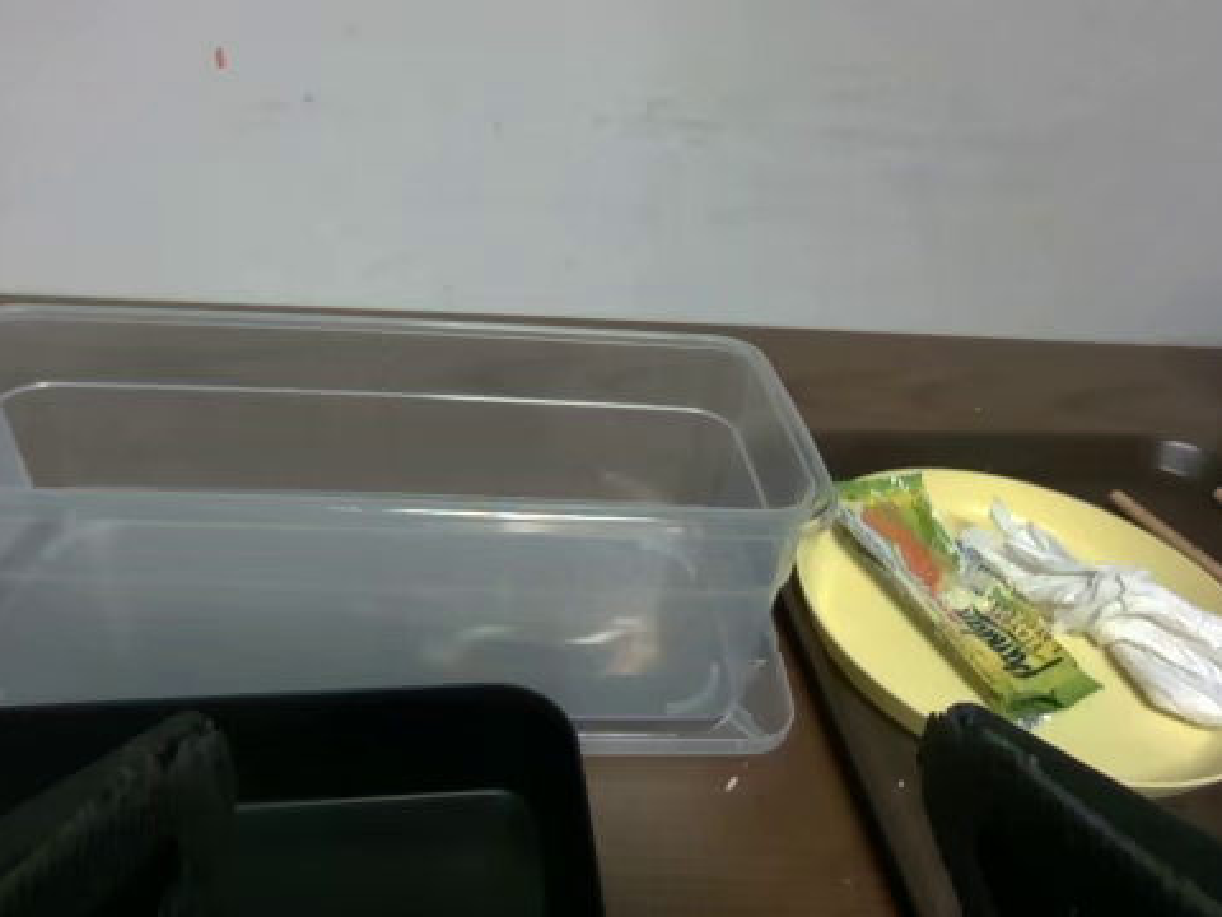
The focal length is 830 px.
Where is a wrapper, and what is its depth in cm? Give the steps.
Pixel: (961, 599)
Edge pixels: (857, 479), (1058, 709)
Apparent span = √((1058 - 857)² + (709 - 479)²) = 305 px
Real span ≈ 13.0 cm
Distance = focal length · real span / apparent span = 830 · 13.0 / 305 = 35.4 cm
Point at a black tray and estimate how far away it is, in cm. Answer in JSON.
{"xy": [439, 790], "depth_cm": 26.9}
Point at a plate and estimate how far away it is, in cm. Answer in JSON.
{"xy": [889, 635], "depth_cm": 33.9}
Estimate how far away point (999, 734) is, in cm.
8.2
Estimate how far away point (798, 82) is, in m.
0.53
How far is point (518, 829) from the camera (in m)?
0.26
